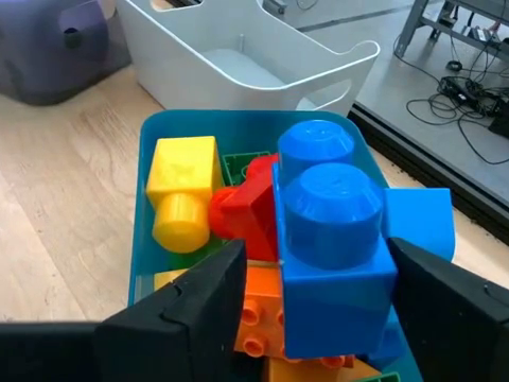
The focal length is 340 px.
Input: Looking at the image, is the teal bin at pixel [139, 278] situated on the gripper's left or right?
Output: I'd say left.
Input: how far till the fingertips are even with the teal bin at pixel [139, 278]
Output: Looks like 0.021 metres.
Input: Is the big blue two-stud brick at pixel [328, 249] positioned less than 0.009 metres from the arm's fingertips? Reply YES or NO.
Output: NO
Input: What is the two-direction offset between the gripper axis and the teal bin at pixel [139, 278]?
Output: It's 0.068 metres to the left and 0.025 metres down in the gripper's frame.
